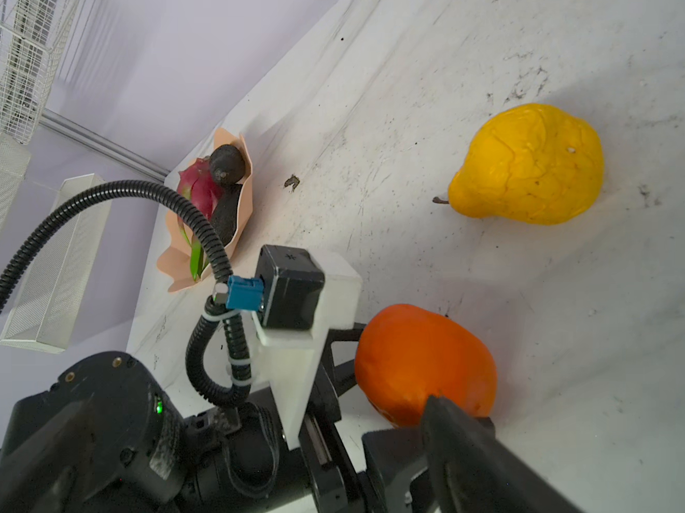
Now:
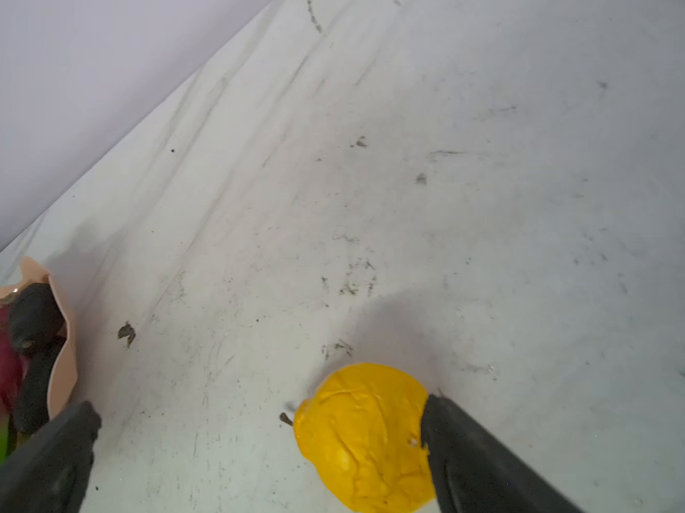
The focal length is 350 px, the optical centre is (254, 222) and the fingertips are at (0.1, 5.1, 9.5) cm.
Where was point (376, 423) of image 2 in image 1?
[536, 126]
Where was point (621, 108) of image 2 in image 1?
out of view
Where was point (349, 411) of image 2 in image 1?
[510, 121]
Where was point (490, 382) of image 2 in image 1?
[670, 130]
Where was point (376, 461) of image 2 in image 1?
[532, 150]
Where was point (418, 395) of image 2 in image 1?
[582, 124]
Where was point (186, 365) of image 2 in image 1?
[345, 191]
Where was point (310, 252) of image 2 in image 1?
[477, 77]
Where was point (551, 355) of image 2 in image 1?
out of view
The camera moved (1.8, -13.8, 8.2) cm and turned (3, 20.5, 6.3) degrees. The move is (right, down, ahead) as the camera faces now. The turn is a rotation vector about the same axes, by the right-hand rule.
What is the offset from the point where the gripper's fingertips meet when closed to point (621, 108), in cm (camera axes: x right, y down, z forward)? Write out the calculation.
Same point in image 1: out of view, so can't triangulate
Depth ≈ 18.9 cm
Right of the camera ≈ 20.0 cm
Down from the camera ≈ -5.8 cm
From the fingertips = (right, down, depth) − fingertips = (20.0, -5.8, 18.9) − (0.1, 5.1, 9.5) = (19.9, -10.9, 9.4) cm
Between the fingers? no
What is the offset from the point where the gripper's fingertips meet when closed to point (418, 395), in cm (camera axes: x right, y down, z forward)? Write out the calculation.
Same point in image 1: (582, 124)
Lens distortion: small
Corrected for the turn = (582, 124) rotated by (-3, -20.5, -6.3) degrees = (389, 140)
Shift in y = 140 − 395 = -255 px
Pixels from centre = 140 − 222 = -82 px
Depth = (focal length × move down − pixels from centre × move ahead) ÷ shift = (350 × (-13.8) − (-82) × 8.2) ÷ (-255) = (-4830 − (-672.4)) ÷ (-255) = -4157.6 ÷ (-255) = 16.3 cm
Right of the camera ≈ 7.7 cm
Down from the camera ≈ 7.6 cm
From the fingertips = (right, down, depth) − fingertips = (7.7, 7.6, 16.3) − (0.1, 5.1, 9.5) = (7.6, 2.5, 6.8) cm
Between the fingers? no
